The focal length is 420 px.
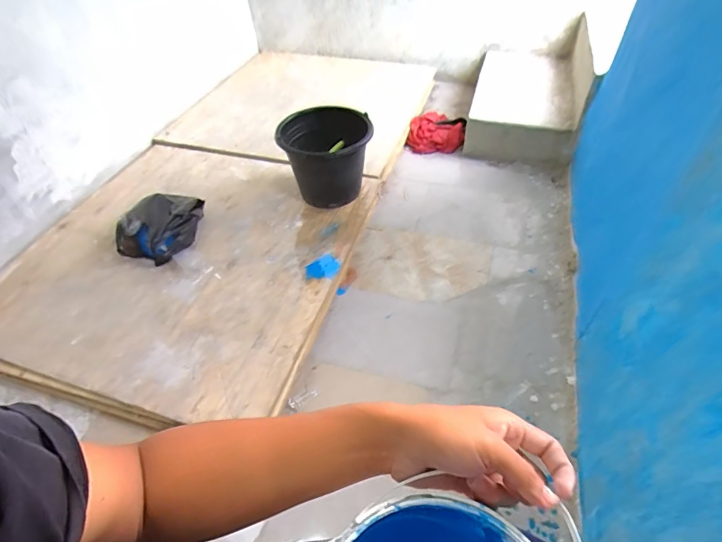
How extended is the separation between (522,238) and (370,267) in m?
0.56

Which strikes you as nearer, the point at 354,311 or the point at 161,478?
the point at 161,478

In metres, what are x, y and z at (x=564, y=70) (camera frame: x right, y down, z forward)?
(0.959, -0.947, 1.982)

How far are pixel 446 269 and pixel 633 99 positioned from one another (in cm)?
70.9

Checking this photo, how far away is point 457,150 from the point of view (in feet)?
6.21

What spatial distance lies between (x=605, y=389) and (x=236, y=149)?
1.64 meters

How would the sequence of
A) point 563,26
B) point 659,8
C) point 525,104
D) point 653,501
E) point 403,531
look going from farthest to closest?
point 563,26 → point 525,104 → point 659,8 → point 653,501 → point 403,531

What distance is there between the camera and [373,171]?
5.529 feet

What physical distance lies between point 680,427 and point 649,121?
734mm

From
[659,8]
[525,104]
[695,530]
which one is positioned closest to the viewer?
[695,530]

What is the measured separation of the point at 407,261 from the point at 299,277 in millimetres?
391

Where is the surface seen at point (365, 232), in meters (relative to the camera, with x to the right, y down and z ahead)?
(0.018, -0.141, 1.552)

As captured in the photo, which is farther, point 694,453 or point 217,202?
point 217,202

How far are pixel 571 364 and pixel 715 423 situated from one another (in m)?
0.62

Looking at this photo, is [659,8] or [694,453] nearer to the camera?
[694,453]

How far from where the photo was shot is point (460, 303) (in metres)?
1.33

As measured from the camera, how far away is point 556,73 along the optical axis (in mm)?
1935

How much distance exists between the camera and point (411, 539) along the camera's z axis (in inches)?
16.81

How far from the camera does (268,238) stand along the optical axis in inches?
57.33

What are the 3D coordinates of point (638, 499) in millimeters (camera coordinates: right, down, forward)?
(472, 389, 715)

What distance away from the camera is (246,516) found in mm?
354

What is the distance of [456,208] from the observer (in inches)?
67.79

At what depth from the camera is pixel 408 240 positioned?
5.061ft
